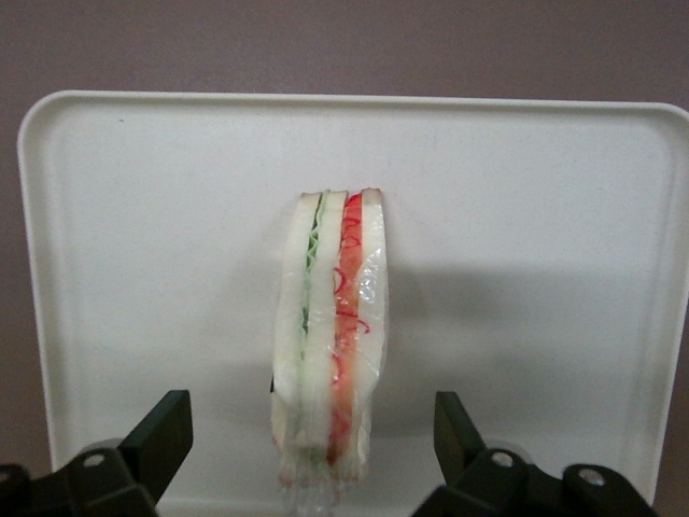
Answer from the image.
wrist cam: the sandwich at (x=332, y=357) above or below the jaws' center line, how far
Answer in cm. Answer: 1.4 cm up
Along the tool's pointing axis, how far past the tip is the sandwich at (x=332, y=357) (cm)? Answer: Approx. 0.7 cm
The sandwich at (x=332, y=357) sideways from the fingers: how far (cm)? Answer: 0.6 cm right
